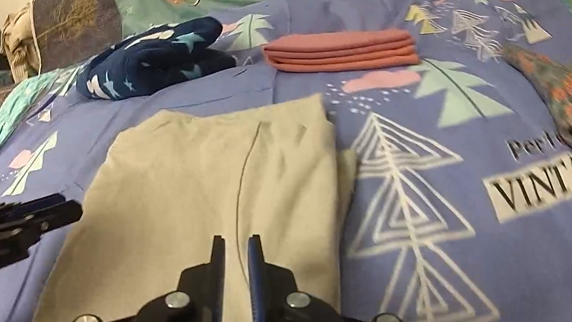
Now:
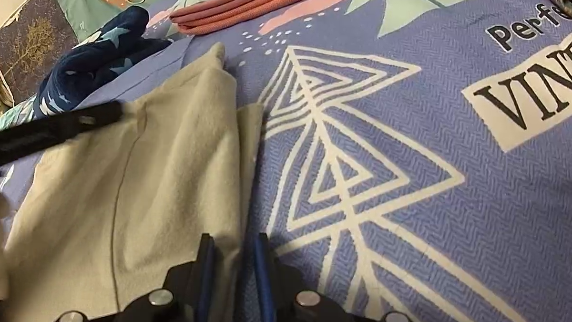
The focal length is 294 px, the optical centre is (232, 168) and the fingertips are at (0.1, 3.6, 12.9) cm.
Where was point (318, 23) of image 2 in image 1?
[394, 99]
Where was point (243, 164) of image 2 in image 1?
[341, 191]
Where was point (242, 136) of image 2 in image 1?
[341, 171]
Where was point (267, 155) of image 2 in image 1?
[360, 189]
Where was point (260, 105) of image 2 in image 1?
[354, 153]
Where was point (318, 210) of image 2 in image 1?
[394, 231]
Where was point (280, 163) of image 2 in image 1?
[369, 197]
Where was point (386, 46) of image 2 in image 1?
[442, 135]
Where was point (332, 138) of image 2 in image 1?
[405, 190]
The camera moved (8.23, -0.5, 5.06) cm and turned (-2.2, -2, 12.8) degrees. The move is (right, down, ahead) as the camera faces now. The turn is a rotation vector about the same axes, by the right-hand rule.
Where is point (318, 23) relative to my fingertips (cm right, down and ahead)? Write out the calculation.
In image 1: (394, 99)
Lens distortion: too large to triangulate
Estimated depth ~ 18.7 cm
Right of the camera ~ 6.2 cm
Down from the camera ~ -10.4 cm
Offset = (right, down, depth) - fingertips = (6.2, -10.4, 18.7) - (0.1, 3.6, 12.9) = (6.1, -14.0, 5.8) cm
Between the fingers? no
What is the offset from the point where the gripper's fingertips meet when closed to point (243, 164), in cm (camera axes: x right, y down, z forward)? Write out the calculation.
In image 1: (341, 191)
Lens distortion: too large to triangulate
Estimated depth ~ 14.0 cm
Right of the camera = (x - centre x) * depth / focal length = (243 - 232) * 14.0 / 294 = 0.5 cm
Down from the camera = (y - centre y) * depth / focal length = (164 - 168) * 14.0 / 294 = -0.2 cm
Offset = (right, down, depth) - fingertips = (0.5, -0.2, 14.0) - (0.1, 3.6, 12.9) = (0.4, -3.8, 1.1) cm
Between the fingers? no
